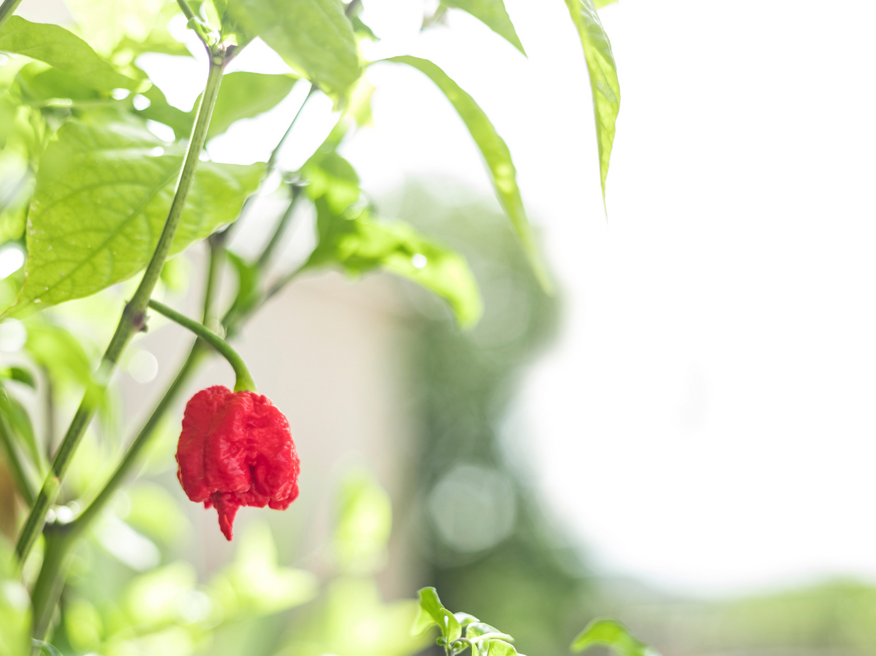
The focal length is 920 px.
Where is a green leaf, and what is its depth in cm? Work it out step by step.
Position in the image: (114, 210)
Edges: (3, 315), (259, 163)
Apparent size = sqrt((259 - 3)**2 + (315 - 163)**2) = 298 px
Real size ~ 7.6 cm
Distance = focal length * real size / apparent size = 920 * 7.6 / 298 = 23.5 cm
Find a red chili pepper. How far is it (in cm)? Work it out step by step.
Position in the image: (236, 454)
Edges: (206, 388), (261, 505)
Apparent size = sqrt((261 - 206)**2 + (505 - 388)**2) = 129 px
Real size ~ 3.6 cm
Distance = focal length * real size / apparent size = 920 * 3.6 / 129 = 25.7 cm
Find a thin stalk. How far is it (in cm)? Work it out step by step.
Position in the image: (130, 310)
Edges: (23, 560), (228, 52)
Apparent size = sqrt((228 - 23)**2 + (560 - 52)**2) = 548 px
Real size ~ 14.1 cm
Distance = focal length * real size / apparent size = 920 * 14.1 / 548 = 23.7 cm
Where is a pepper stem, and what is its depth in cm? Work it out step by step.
Position in the image: (212, 342)
Edges: (151, 299), (255, 384)
Apparent size = sqrt((255 - 151)**2 + (384 - 299)**2) = 134 px
Real size ~ 3.5 cm
Distance = focal length * real size / apparent size = 920 * 3.5 / 134 = 24.0 cm
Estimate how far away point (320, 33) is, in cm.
19.4
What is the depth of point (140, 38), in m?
0.33
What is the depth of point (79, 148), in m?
0.24
